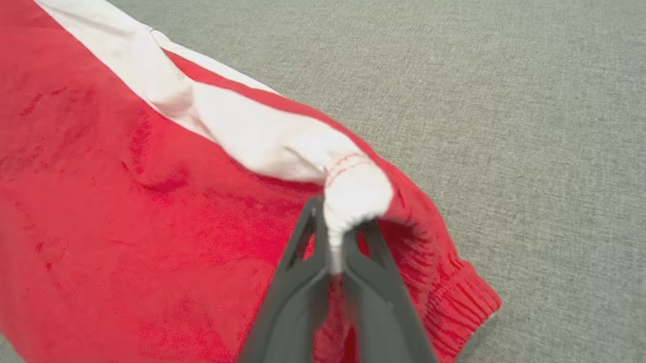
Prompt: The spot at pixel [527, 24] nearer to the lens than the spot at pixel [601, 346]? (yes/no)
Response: no

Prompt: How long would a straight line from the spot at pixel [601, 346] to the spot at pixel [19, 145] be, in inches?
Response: They're about 10.3 in apart.

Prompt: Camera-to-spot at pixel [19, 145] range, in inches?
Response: Approximately 7.5 in.

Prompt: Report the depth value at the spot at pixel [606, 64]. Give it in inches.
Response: It's roughly 8.7 in from the lens.

